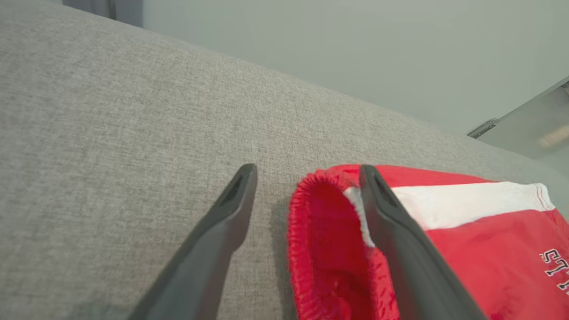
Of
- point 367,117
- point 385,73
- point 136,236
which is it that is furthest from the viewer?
point 385,73

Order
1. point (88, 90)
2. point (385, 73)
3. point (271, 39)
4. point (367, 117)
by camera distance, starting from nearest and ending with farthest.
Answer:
point (88, 90), point (367, 117), point (271, 39), point (385, 73)

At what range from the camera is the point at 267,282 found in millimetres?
95

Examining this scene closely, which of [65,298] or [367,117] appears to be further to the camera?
[367,117]

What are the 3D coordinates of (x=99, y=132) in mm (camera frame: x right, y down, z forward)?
(-72, -11, 102)

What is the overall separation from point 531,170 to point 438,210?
0.842ft

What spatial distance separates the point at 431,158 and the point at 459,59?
1.468 ft

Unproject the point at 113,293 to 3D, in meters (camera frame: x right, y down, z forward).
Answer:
(-0.050, 0.039, 0.076)

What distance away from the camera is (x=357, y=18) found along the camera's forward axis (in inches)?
16.40

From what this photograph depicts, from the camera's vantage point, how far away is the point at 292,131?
0.478 feet

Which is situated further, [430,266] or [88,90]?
[88,90]

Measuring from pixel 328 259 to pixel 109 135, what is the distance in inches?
4.13

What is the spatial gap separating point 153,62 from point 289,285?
5.05 inches

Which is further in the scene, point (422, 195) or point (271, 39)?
point (271, 39)

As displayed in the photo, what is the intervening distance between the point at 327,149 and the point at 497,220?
12.7 cm

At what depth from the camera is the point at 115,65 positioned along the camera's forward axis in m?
0.126

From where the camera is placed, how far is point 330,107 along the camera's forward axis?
0.587 ft

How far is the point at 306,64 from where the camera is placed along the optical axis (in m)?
0.493

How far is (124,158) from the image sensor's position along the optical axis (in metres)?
0.100

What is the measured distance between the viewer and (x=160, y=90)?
0.127 metres

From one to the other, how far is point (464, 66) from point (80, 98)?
64.7 centimetres

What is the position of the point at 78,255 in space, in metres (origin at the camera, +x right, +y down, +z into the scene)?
(-0.062, 0.029, 0.078)

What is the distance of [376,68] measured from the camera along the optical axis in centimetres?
51.1
